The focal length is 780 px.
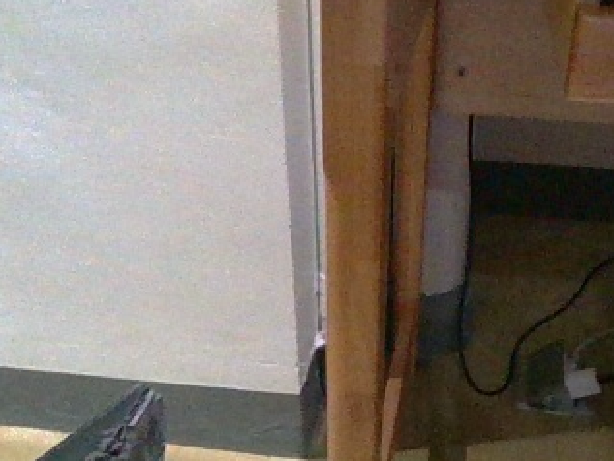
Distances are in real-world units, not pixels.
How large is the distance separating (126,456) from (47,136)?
2.581ft

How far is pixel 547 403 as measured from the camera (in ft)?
3.556

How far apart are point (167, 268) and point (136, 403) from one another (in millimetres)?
801

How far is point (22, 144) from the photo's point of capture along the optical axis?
0.840m

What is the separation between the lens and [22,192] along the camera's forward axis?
2.858ft

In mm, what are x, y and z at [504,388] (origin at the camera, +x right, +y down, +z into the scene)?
(296, 236, 1125)

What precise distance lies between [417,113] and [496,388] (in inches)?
17.97

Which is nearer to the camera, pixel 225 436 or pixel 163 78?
pixel 163 78

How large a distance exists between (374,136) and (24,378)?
0.726 m

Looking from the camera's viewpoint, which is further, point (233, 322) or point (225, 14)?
point (233, 322)

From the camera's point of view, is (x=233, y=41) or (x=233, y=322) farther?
(x=233, y=322)

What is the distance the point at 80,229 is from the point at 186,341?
0.178 metres

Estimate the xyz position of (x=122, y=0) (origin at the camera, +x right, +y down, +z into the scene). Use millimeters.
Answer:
(-167, -210, 741)

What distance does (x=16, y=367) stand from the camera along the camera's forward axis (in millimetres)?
1011

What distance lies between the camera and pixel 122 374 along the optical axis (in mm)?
981

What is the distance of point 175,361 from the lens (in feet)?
3.129

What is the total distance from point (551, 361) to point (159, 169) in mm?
683

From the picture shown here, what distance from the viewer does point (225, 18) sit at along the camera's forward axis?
731 millimetres

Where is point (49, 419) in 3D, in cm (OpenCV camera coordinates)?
(-33.5, 24.9, 104.8)

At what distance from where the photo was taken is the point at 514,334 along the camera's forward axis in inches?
48.68

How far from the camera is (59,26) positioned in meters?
0.767
